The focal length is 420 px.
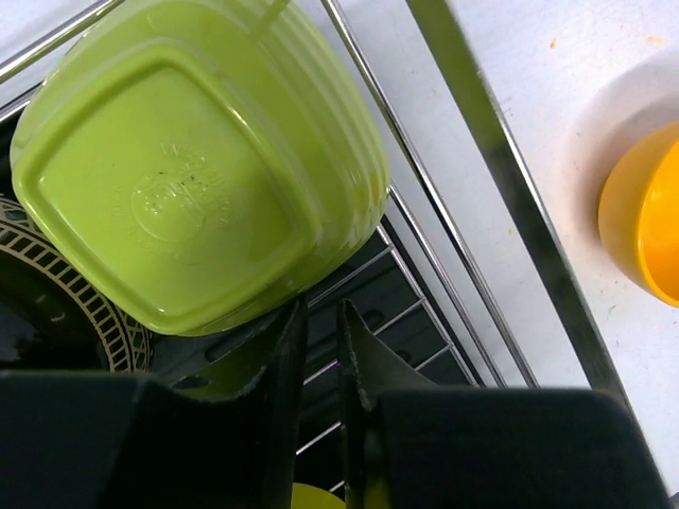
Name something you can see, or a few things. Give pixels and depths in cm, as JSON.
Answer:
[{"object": "black patterned bowl", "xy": [48, 308], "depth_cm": 11.7}]

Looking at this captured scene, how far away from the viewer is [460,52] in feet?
0.254

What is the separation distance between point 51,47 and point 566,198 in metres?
0.281

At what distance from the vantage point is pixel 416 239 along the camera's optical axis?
0.801ft

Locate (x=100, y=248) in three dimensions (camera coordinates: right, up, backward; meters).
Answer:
(-0.059, 0.002, -0.102)

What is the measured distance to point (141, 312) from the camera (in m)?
0.109

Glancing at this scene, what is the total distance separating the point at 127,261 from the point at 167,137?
34mm

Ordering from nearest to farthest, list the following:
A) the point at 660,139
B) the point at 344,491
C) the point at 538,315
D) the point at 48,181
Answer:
the point at 344,491 < the point at 48,181 < the point at 660,139 < the point at 538,315

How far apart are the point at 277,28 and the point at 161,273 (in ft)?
0.219

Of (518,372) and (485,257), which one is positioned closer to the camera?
(485,257)

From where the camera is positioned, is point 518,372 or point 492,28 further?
point 518,372

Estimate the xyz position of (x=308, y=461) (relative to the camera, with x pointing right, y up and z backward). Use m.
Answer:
(-0.017, -0.117, -0.236)

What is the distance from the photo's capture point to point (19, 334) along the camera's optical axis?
11.2cm

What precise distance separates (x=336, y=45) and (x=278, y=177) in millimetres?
144

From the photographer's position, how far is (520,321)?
10.96 inches

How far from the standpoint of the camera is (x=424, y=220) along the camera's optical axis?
0.243 m

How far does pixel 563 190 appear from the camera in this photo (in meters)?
0.259

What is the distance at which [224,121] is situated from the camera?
8.9 cm
